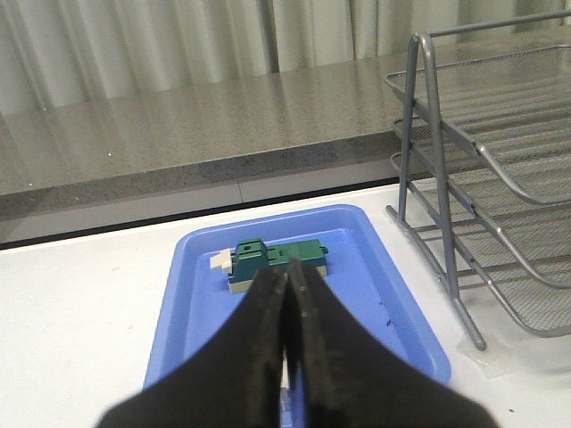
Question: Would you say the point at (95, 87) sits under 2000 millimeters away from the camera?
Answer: Yes.

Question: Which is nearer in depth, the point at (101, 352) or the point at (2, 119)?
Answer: The point at (101, 352).

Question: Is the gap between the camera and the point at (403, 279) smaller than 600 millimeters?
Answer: Yes.

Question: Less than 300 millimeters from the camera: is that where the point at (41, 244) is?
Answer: No.

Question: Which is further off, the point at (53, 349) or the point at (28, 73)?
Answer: The point at (28, 73).

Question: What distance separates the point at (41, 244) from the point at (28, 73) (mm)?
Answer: Approx. 694 millimeters.

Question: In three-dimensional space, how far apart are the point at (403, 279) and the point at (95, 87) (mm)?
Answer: Approx. 1060 millimeters.

